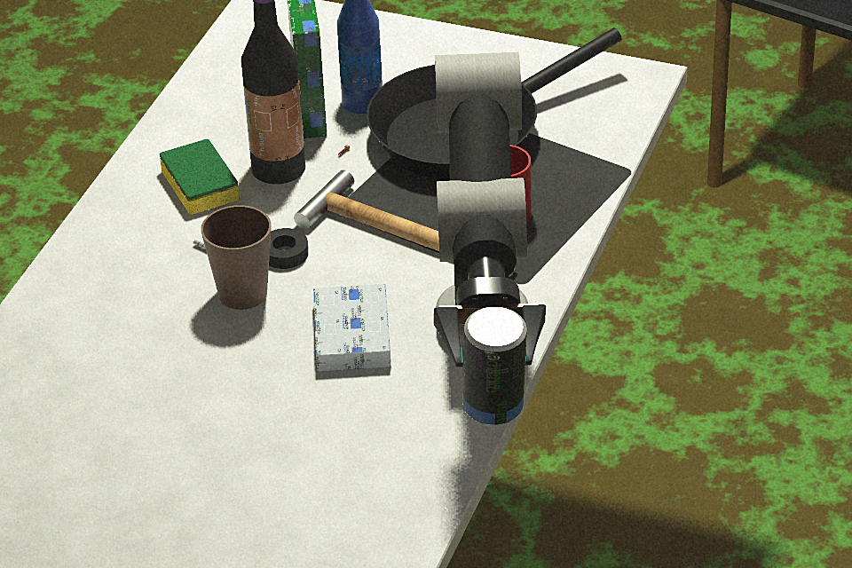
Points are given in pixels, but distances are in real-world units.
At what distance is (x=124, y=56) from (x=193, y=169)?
178.8 cm

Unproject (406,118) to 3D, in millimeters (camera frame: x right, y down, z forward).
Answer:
(-29, -236, 3560)

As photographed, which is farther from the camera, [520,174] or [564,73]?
[564,73]

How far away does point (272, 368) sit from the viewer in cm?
316.6

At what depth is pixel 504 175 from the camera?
2837 millimetres

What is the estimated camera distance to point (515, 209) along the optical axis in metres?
2.784

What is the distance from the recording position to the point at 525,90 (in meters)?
3.535

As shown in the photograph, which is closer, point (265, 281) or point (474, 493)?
point (474, 493)

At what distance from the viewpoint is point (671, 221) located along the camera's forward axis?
4.696 meters

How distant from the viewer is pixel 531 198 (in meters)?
3.368

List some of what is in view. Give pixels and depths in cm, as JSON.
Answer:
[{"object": "hammer", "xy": [362, 213], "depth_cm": 336.8}]

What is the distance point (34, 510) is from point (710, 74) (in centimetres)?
242.4

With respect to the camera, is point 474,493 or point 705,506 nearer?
point 474,493

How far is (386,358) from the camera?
315.1 cm

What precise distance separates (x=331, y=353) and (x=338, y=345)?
17 millimetres

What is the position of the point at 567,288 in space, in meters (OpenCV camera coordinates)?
(0.186, 0.006, 3.268)

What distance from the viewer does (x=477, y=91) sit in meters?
2.885

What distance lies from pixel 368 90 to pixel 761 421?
1.097 metres
